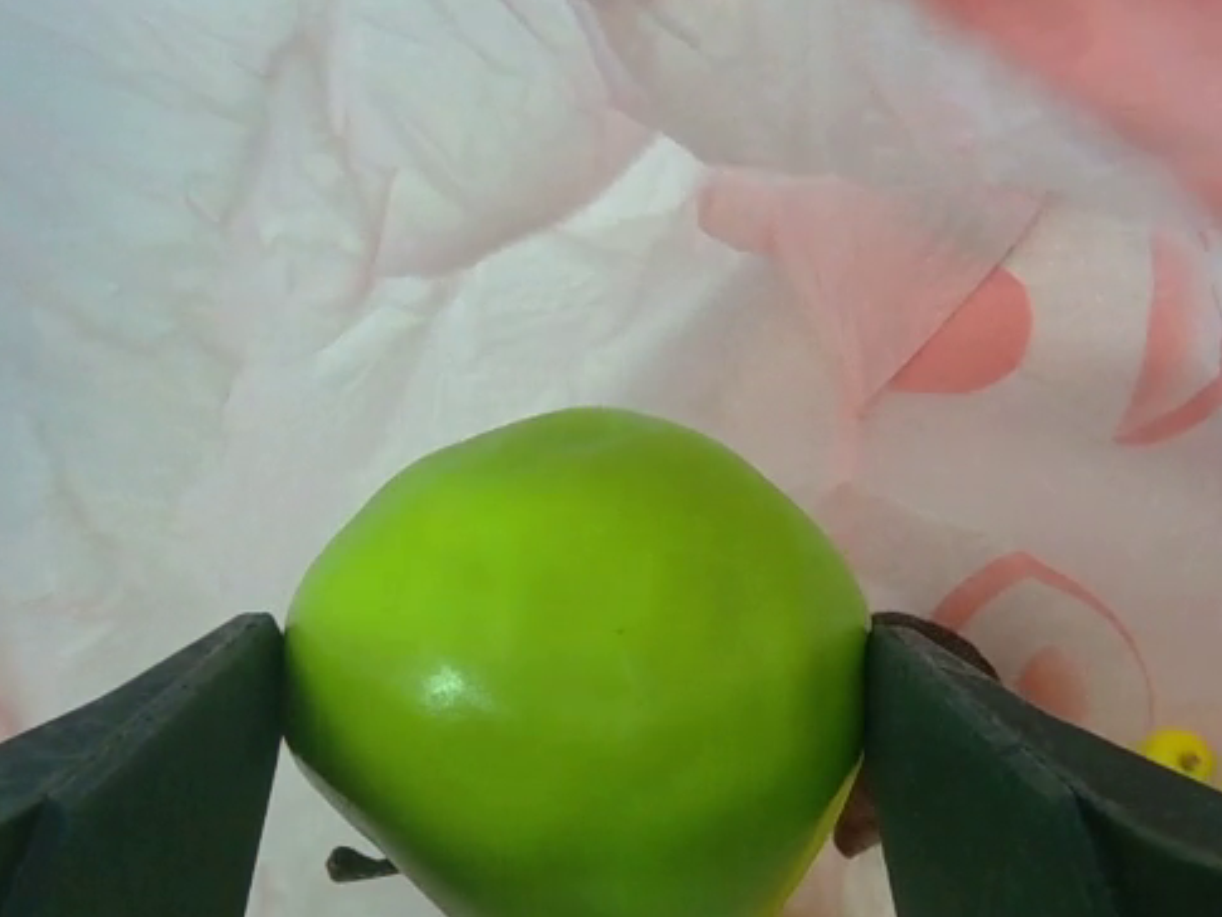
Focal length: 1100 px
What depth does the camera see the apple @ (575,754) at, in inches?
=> Roughly 4.6 inches
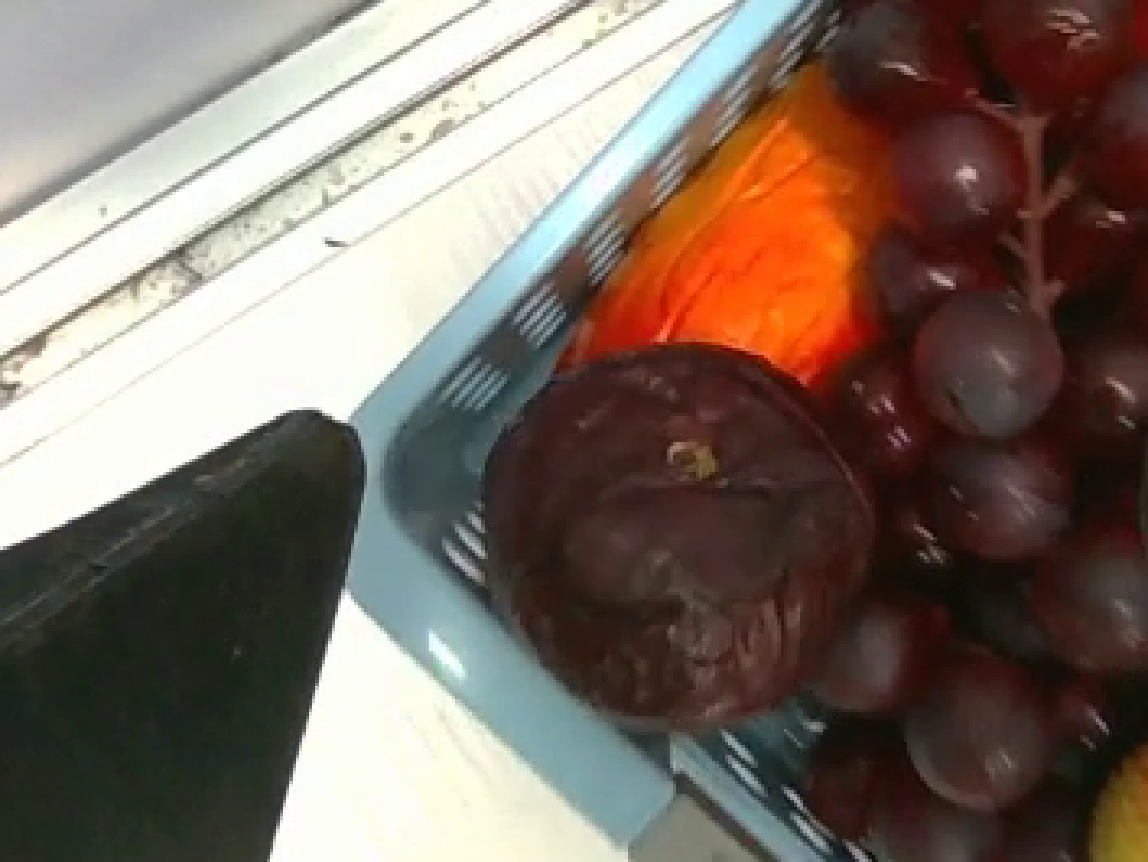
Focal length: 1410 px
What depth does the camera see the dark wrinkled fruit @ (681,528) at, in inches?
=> Roughly 6.8 inches
